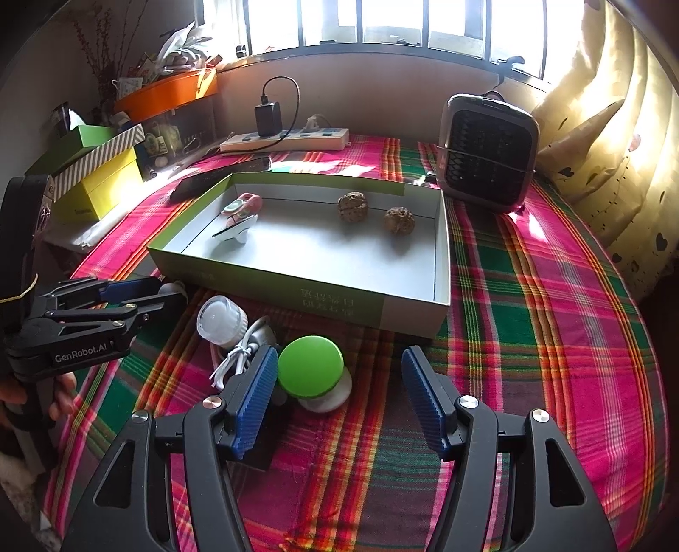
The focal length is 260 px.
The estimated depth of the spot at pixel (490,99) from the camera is 19.4 centimeters.
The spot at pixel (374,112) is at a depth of 47.9 centimeters.
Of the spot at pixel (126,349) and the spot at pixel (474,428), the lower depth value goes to the spot at pixel (474,428).
